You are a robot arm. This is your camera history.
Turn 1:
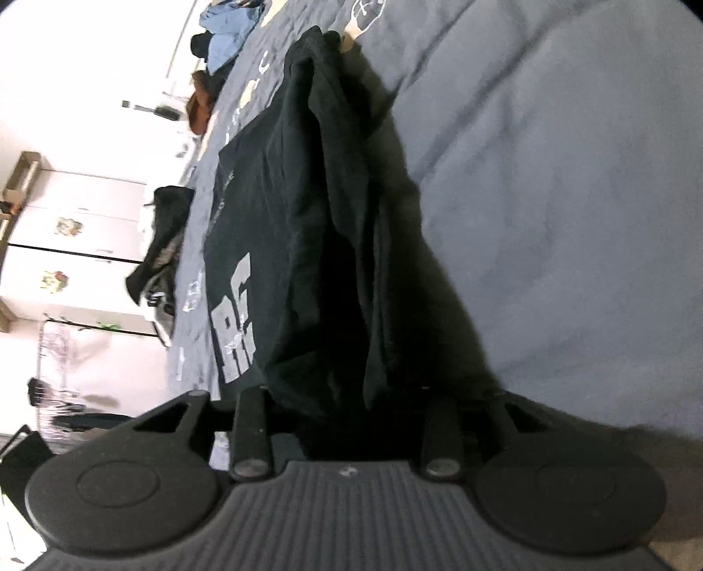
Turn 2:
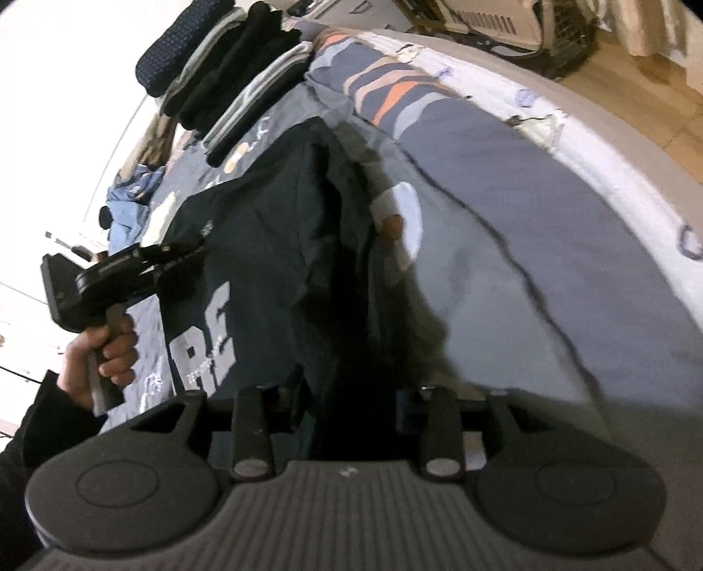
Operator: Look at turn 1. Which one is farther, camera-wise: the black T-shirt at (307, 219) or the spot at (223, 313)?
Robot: the spot at (223, 313)
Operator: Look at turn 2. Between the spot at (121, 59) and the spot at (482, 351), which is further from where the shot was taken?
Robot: the spot at (121, 59)
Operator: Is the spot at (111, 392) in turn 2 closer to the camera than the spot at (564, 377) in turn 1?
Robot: no
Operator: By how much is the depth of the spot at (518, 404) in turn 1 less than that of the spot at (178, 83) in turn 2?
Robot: 0.478 m
